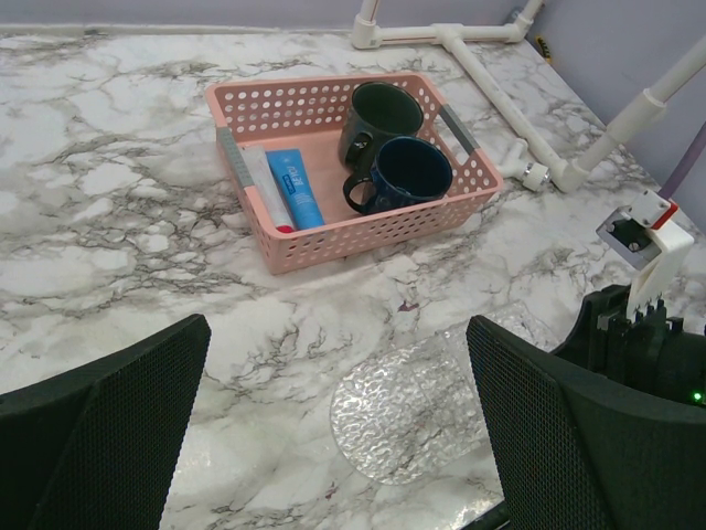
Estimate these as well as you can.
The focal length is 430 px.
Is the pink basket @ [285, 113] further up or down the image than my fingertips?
In the image, the pink basket @ [285, 113] appears further up.
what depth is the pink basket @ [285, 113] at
It's 20.8 inches away.
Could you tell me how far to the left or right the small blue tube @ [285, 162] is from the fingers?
3.1 inches left.
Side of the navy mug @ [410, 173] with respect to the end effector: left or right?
Should be right.
